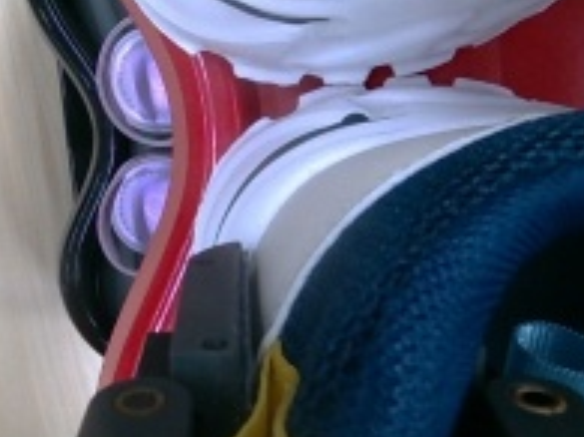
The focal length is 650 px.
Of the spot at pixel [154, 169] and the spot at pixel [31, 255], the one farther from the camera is the spot at pixel [31, 255].
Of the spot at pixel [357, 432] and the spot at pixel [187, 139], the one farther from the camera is the spot at pixel [187, 139].
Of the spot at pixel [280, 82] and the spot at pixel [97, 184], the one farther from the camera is the spot at pixel [97, 184].
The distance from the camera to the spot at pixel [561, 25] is 14.7 cm.
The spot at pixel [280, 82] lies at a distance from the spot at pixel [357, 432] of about 8.5 cm.
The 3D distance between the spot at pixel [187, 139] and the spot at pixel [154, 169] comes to 18.0 cm.
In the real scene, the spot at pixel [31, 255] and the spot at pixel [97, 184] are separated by 12.4 cm, point to point.
